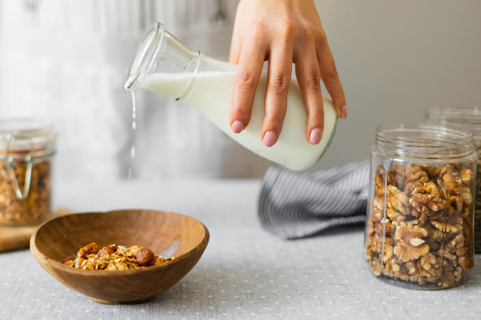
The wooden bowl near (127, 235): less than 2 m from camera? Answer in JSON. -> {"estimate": true}
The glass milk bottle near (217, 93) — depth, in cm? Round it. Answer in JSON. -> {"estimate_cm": 86}
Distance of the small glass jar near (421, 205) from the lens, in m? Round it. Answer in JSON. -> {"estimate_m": 0.82}
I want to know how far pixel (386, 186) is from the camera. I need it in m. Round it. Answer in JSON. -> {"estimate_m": 0.85}
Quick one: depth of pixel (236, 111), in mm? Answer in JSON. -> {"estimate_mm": 837}
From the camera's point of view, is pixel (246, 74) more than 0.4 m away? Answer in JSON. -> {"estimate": true}
